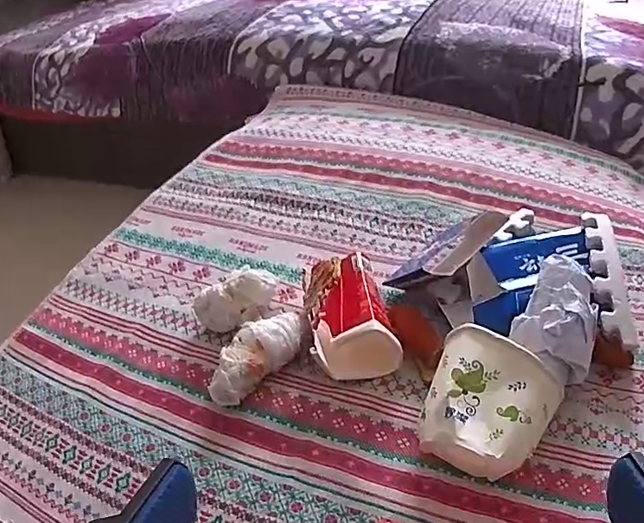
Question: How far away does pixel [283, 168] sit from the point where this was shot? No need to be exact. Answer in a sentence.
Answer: From where the picture was taken, pixel [283, 168] is about 58 centimetres away.

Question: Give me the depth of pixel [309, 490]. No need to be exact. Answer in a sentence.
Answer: Relative to the camera, pixel [309, 490] sits at a depth of 28 centimetres.

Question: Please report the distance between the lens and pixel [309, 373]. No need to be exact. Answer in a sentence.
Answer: The z-distance from the camera to pixel [309, 373] is 35 centimetres.

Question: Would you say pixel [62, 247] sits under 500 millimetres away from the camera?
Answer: no

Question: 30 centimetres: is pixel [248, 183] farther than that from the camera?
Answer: yes

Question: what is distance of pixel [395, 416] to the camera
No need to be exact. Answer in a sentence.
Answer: Pixel [395, 416] appears at a camera distance of 32 centimetres.

